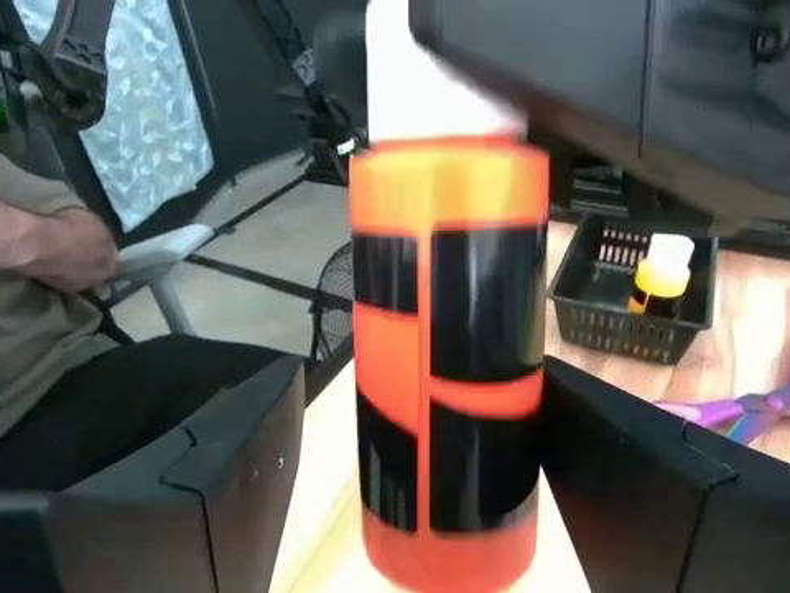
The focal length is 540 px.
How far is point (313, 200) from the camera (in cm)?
267.5
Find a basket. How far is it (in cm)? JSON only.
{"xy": [614, 328], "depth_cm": 40.5}
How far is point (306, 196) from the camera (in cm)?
270.1
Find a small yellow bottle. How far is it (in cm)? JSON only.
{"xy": [659, 272], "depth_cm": 37.6}
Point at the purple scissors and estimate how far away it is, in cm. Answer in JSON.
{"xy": [787, 394], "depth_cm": 36.8}
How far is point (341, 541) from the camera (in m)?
0.319
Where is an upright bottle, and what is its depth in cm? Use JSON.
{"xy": [448, 353], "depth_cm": 7.8}
